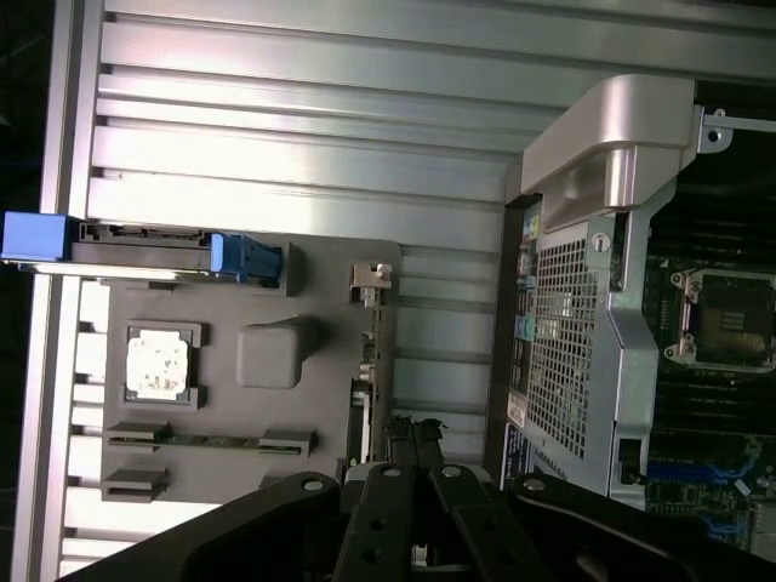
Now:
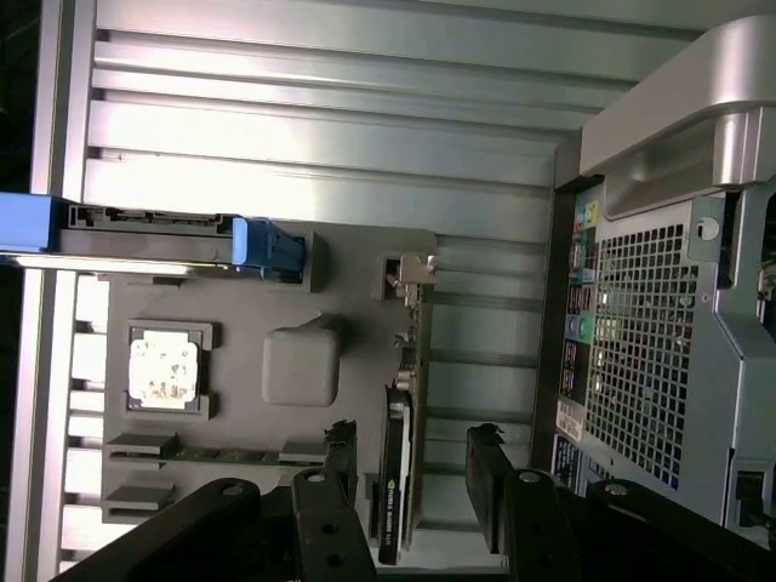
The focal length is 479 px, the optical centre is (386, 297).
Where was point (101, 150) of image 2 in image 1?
[103, 170]
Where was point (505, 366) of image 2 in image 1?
[463, 363]
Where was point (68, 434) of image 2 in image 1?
[71, 423]
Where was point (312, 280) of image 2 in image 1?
[288, 285]
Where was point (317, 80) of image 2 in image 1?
[295, 108]
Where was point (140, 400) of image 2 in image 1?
[136, 392]
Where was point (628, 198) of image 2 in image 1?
[561, 213]
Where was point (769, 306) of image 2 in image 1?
[696, 309]
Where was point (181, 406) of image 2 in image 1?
[172, 397]
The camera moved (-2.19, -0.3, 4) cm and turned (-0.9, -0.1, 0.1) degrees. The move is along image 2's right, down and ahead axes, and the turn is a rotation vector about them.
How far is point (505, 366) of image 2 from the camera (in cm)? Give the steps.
In image 1: (463, 363)
Lens distortion: small
With the camera's turn undone = (463, 363) rotated by (0.9, 0.1, -0.1) degrees = (464, 355)
Shift in x = 464 - 505 = -41 px
Pixels from centre = 464 - 386 = 78 px
Depth = (focal length * move right - pixels from centre * move ahead) / shift = (479 * (-2.19) - 78 * 4) / (-41) = (-1049.01 - 312) / (-41) = -1361.01 / (-41) = 33.2 cm
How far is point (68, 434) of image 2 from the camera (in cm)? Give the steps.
In image 1: (71, 423)
Lens distortion: small
With the camera's turn undone = (71, 423) rotated by (0.9, 0.1, -0.1) degrees = (74, 415)
Shift in y = 415 - 434 = -19 px
Pixels from centre = 415 - 297 = 118 px
Depth = (focal length * move down - pixels from centre * move ahead) / shift = (479 * (-0.3) - 118 * 4) / (-19) = (-143.7 - 472) / (-19) = -615.7 / (-19) = 32.4 cm
